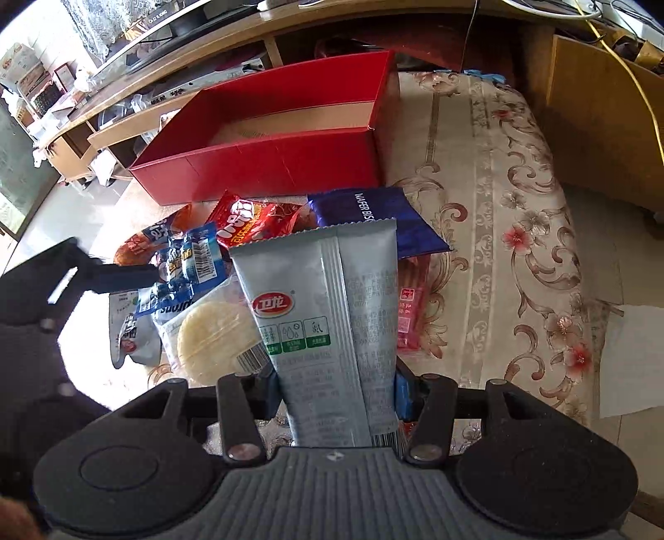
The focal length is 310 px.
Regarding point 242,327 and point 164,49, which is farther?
point 164,49

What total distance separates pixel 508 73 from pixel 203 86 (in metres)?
0.542

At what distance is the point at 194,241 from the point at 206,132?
0.779 ft

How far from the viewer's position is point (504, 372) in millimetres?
168

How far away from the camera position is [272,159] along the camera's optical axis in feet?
0.785

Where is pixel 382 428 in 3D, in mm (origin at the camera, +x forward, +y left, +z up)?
(113, -19, -55)

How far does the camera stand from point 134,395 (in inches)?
8.76

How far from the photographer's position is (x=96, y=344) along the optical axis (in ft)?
0.856

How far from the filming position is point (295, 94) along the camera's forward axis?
0.346 m

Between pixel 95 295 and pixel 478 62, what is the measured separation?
65.4cm

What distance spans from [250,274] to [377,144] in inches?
5.97

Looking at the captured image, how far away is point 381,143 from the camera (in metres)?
0.218

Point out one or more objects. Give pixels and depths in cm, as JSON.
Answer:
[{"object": "red box", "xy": [270, 166], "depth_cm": 24.7}, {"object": "floral worktop", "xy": [498, 208], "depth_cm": 21.8}]

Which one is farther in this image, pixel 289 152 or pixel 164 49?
pixel 164 49

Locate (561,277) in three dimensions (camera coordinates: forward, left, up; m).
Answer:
(0.180, -0.163, 0.008)

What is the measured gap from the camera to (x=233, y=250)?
0.115 meters

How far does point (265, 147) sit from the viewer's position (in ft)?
0.746

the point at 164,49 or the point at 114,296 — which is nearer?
the point at 114,296
